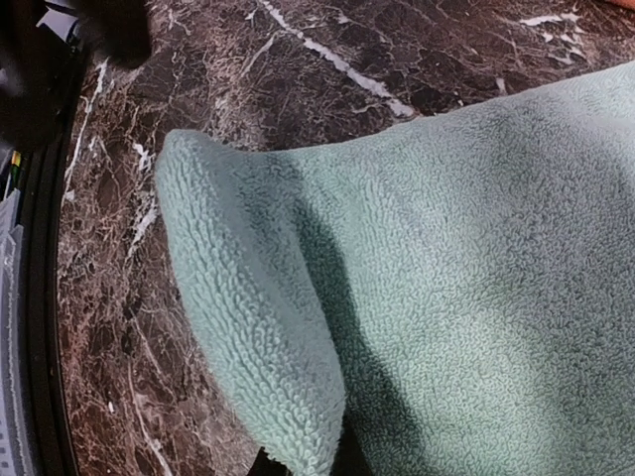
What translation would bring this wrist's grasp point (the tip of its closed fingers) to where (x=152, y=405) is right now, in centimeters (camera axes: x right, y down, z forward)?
(-6.6, 1.8, 2.7)

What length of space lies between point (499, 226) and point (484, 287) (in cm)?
1.8

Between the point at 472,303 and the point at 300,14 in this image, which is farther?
the point at 300,14

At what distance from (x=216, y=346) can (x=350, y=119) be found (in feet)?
0.348

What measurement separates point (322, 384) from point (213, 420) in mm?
69

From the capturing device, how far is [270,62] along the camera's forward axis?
165 millimetres

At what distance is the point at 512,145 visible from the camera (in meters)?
0.089

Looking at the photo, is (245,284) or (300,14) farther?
(300,14)

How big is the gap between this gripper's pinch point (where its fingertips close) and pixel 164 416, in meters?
0.067

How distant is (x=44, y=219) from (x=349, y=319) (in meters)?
0.234

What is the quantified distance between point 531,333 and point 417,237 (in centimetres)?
4.1

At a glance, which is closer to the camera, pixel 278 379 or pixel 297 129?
pixel 278 379

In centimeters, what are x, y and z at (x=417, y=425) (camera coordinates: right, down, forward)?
(2.8, 4.9, 7.6)

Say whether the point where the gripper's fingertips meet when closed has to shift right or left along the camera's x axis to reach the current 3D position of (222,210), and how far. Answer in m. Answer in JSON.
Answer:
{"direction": "left", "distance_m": 0.019}

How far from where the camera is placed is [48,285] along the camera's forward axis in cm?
17.2

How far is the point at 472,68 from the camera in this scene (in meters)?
0.124

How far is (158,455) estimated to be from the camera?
0.112m

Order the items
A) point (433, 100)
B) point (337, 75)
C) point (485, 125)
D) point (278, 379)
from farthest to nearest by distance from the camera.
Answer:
1. point (337, 75)
2. point (433, 100)
3. point (485, 125)
4. point (278, 379)

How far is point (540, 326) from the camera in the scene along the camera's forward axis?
71 mm

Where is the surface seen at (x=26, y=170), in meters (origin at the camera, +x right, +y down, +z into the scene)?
(-0.271, -0.066, 0.245)

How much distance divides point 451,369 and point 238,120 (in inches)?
5.50

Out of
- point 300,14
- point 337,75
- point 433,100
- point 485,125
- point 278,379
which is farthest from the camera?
point 300,14

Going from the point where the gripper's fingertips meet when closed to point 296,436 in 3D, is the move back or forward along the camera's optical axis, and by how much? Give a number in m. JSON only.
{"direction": "back", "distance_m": 0.035}

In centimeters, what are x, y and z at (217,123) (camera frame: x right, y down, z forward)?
(-4.6, -5.8, 16.1)

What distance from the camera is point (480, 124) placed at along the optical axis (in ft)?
0.311

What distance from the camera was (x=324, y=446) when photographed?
59mm

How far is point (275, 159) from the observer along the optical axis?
0.379 ft
